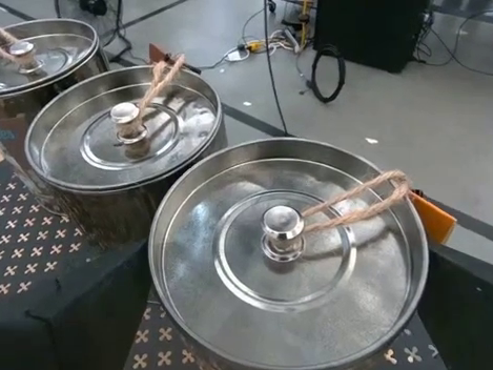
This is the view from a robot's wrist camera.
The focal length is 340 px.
hmm, the knobbed lid at pixel (57, 42)... left of my hand or right? Relative to my fingers, the knobbed lid at pixel (57, 42) is on my left.
What depth does the camera see the knobbed lid at pixel (57, 42) at? The knobbed lid at pixel (57, 42) is at a depth of 18.4 cm.
